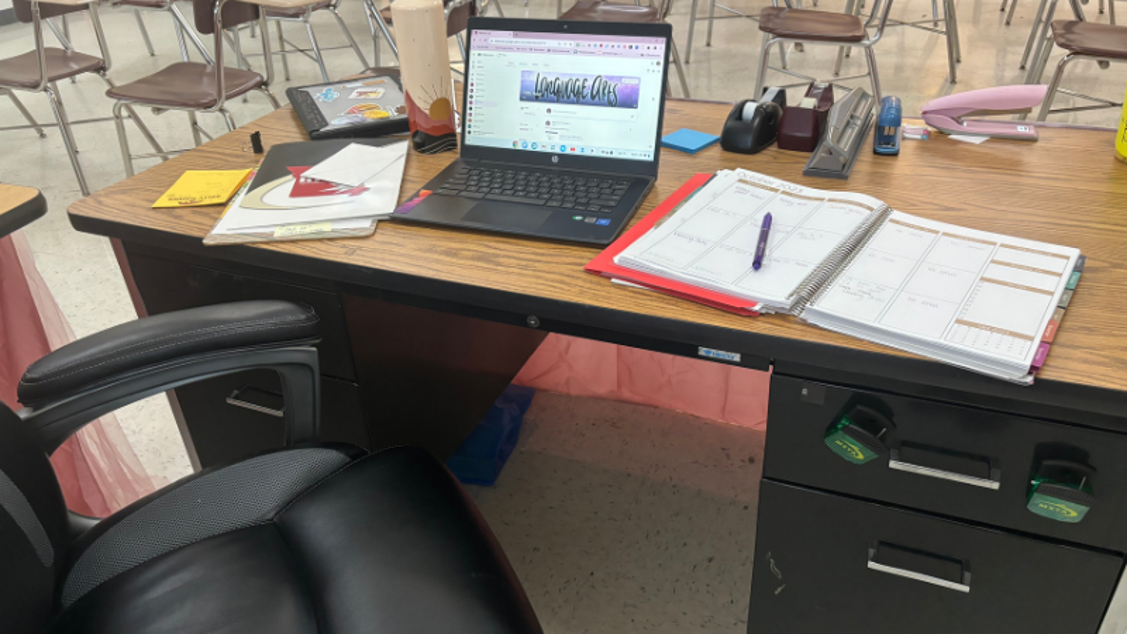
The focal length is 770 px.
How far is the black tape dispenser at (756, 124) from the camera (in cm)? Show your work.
Opposite edges: (766, 88), (765, 148)
True size ≈ 9.5 cm
Size in pixels = √((766 − 765)² + (148 − 88)²) = 60 px
Distance from the camera = focal length × true size / size in pixels = 770 × 9.5 / 60 = 121.9 cm
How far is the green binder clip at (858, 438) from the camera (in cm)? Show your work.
Opposite edges: (827, 430), (892, 430)
True size ≈ 7.0 cm
Size in pixels = 892 − 827 = 65 px
Distance from the camera = focal length × true size / size in pixels = 770 × 7.0 / 65 = 82.9 cm
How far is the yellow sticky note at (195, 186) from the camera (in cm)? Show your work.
Opposite edges: (151, 206), (251, 169)
True size ≈ 16.3 cm
Size in pixels = √((251 − 151)² + (206 − 169)²) = 107 px
Distance from the camera = focal length × true size / size in pixels = 770 × 16.3 / 107 = 117.3 cm
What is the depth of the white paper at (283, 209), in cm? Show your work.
Opposite edges: (217, 223), (397, 202)
True size ≈ 25.6 cm
Size in pixels = √((397 − 217)² + (223 − 202)²) = 181 px
Distance from the camera = focal length × true size / size in pixels = 770 × 25.6 / 181 = 108.9 cm
